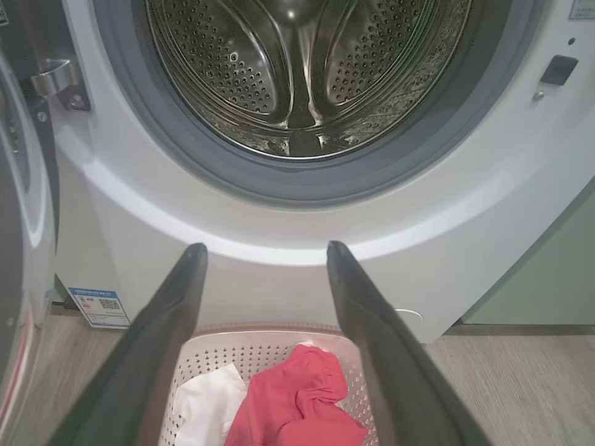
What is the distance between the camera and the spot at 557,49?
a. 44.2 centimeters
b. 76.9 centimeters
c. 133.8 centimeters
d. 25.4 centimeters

d

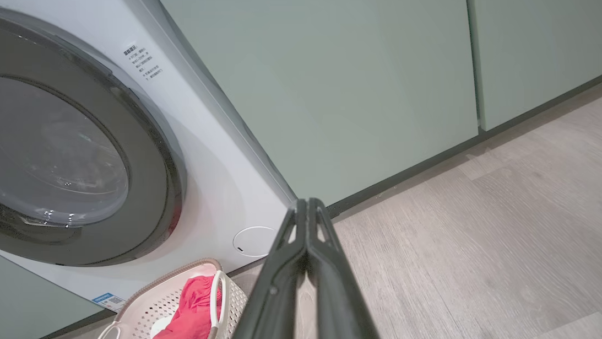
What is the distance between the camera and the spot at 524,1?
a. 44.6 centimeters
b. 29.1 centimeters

a

